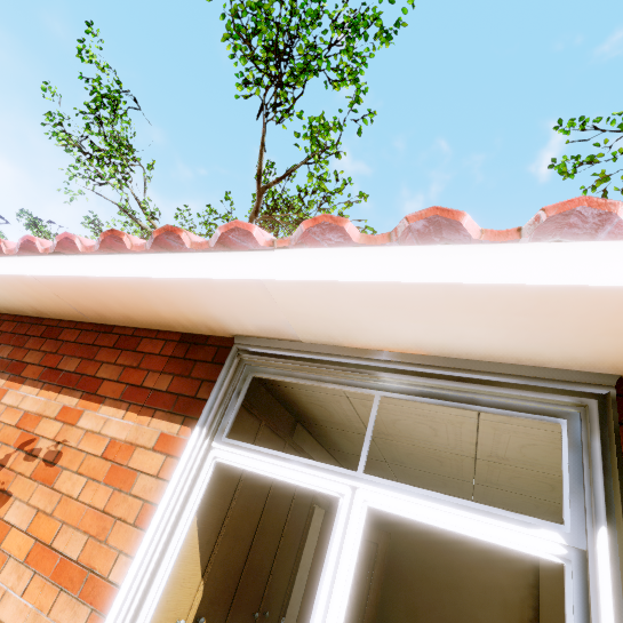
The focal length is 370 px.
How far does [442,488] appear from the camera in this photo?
4797 mm

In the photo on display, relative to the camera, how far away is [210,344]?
2.51 meters

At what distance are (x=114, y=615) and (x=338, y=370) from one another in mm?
1592

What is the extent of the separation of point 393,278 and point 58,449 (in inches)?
96.8

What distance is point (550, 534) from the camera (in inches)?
54.0

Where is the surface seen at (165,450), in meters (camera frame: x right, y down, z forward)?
(-0.87, 0.83, 2.11)

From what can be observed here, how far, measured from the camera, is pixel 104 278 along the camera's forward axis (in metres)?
2.31

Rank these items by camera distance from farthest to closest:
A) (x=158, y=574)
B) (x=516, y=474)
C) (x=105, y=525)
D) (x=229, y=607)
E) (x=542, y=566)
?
(x=542, y=566) > (x=516, y=474) > (x=229, y=607) > (x=105, y=525) > (x=158, y=574)

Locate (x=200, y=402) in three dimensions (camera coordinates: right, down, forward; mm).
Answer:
(-692, 574, 2241)

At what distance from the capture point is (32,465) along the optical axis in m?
2.38

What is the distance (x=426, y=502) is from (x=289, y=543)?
7.59 ft

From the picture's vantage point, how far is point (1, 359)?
3267mm

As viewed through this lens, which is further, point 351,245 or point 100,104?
point 100,104

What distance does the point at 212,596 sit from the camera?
2.33 metres

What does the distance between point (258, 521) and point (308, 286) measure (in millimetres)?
2128

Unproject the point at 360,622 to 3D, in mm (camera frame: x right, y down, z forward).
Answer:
(607, 3868, 4359)

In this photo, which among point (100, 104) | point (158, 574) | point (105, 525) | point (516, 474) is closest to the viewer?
point (158, 574)

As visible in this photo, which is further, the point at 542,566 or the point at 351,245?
the point at 542,566

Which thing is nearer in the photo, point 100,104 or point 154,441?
point 154,441

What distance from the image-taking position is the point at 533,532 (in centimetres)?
139

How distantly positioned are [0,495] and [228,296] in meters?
2.06

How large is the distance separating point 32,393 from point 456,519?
3123 millimetres

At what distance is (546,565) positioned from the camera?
471 centimetres
